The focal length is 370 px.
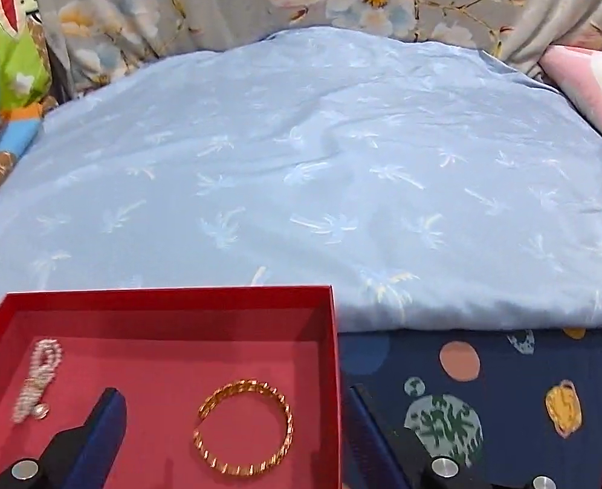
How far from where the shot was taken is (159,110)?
1.866 feet

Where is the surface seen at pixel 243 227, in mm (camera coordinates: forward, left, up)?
(289, 44, 13)

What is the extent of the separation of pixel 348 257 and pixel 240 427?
132 millimetres

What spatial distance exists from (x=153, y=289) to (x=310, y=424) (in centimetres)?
12.5

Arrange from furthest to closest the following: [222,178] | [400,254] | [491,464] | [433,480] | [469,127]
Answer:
[469,127] > [222,178] > [400,254] > [491,464] > [433,480]

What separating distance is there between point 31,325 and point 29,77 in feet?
2.234

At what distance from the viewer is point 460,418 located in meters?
0.195

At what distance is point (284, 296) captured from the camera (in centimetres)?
21.8

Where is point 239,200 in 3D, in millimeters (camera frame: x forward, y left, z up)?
(321, 53, 39)

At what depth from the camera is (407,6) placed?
771mm

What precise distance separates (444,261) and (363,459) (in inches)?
7.58

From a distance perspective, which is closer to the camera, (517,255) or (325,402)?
(325,402)

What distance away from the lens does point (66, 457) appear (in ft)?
0.185

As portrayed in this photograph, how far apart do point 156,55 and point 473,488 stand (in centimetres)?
106.8

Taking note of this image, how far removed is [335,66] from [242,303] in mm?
667

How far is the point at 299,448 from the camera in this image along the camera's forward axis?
7.20 inches

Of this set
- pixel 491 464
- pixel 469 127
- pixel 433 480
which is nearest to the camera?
pixel 433 480

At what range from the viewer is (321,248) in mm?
268

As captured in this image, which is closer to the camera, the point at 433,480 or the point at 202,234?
the point at 433,480

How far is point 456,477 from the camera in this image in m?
0.068

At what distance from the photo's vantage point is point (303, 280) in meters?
0.242

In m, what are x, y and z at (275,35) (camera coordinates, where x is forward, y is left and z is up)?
(0.846, 0.040, 0.531)
